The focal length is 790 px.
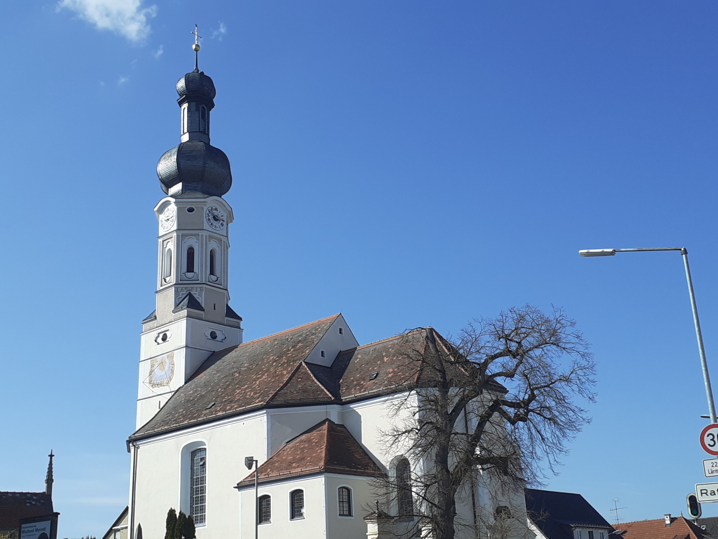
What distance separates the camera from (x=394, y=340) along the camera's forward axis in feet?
119

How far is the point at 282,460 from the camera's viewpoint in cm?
3222

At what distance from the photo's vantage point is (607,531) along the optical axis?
55.4m

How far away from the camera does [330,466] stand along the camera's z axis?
98.8 feet

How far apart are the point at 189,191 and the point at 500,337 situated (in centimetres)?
2843

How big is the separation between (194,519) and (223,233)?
62.4 feet

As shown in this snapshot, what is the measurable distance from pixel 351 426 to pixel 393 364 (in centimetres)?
324

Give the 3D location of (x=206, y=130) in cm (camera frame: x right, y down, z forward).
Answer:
(-1004, -912, 5184)

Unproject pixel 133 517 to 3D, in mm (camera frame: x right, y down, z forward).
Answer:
(-11586, 12712, 40406)

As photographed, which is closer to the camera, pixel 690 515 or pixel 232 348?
pixel 690 515

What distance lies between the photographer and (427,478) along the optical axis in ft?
88.0

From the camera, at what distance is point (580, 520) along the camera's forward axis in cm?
5375

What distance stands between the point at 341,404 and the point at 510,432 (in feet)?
33.7

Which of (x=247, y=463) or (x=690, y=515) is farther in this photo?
(x=247, y=463)

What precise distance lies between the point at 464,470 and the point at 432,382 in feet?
10.8

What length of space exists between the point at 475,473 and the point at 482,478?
415 cm

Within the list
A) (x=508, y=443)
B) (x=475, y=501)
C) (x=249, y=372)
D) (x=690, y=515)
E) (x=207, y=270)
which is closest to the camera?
(x=690, y=515)

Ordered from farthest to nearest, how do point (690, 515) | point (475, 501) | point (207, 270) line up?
point (207, 270) > point (475, 501) > point (690, 515)

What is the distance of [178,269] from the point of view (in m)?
47.5

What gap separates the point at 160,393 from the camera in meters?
45.2

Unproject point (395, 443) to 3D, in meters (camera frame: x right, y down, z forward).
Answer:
(1.45, 6.93, 31.34)

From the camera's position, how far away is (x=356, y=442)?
3331 cm

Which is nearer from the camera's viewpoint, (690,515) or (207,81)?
(690,515)
